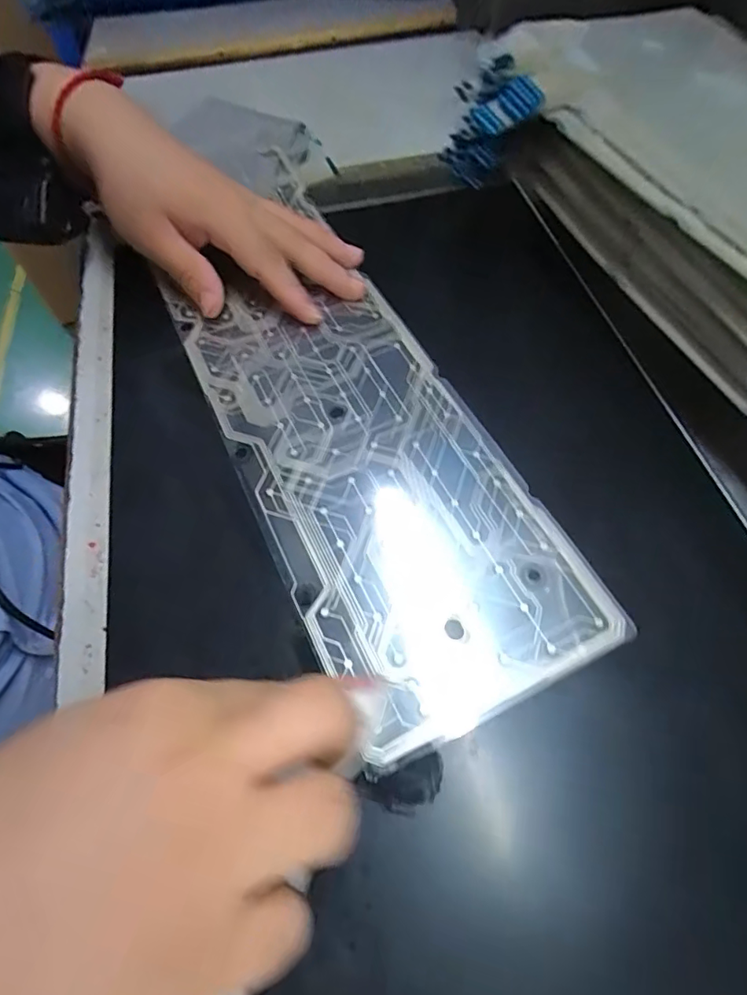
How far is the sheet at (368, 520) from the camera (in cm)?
26.3
